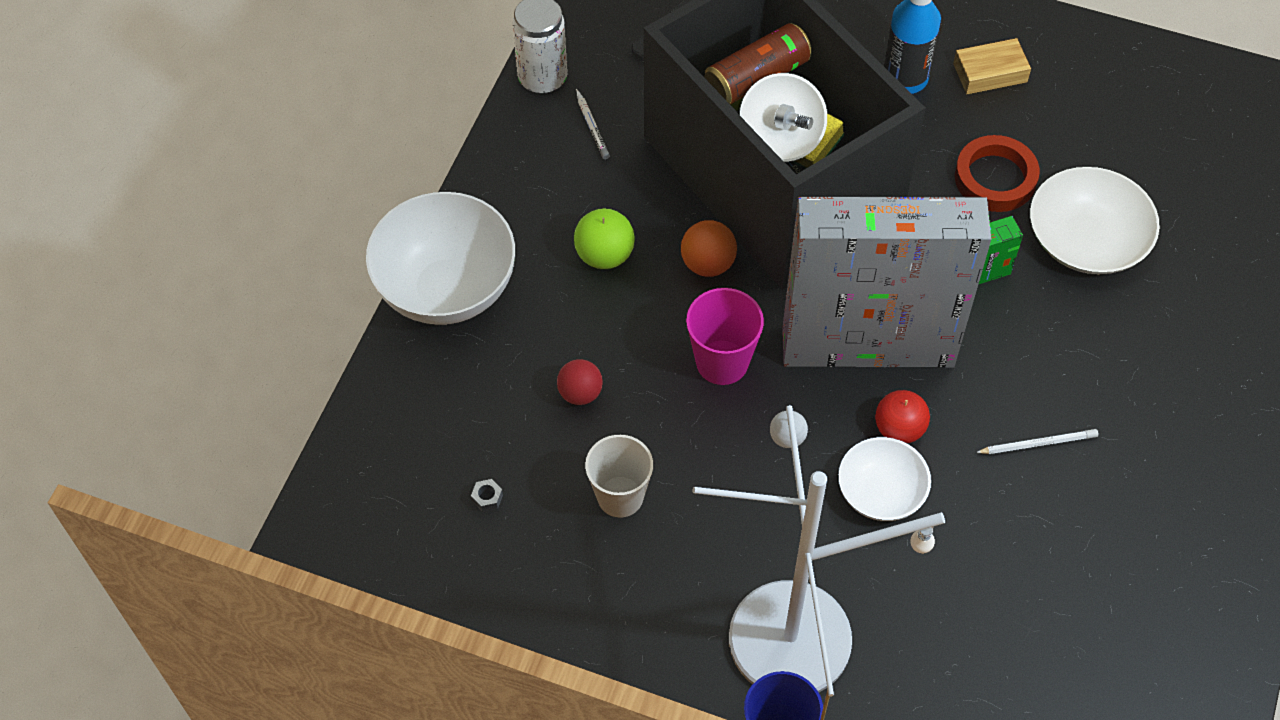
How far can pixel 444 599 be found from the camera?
2.063 metres

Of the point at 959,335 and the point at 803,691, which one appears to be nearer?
the point at 803,691

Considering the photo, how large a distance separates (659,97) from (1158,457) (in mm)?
761

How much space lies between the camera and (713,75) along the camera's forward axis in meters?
2.200

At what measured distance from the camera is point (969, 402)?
7.188ft

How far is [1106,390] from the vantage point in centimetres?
219.8

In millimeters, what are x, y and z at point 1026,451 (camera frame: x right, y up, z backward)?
(465, -110, -2156)

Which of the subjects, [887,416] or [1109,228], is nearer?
[887,416]

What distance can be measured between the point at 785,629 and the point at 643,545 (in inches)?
7.97

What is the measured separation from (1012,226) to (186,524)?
1.457 metres

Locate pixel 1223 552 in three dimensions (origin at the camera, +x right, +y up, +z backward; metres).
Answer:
(0.680, -0.224, -2.088)

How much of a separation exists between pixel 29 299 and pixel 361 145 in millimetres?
649

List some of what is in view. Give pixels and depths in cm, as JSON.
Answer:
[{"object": "box", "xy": [883, 280], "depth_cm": 204.8}]

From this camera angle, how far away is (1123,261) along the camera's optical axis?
7.470 ft

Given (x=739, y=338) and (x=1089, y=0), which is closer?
(x=739, y=338)

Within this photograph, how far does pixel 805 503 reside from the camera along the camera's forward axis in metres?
1.722

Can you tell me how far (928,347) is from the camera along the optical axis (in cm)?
217.5

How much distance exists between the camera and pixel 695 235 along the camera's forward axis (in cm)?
223.8
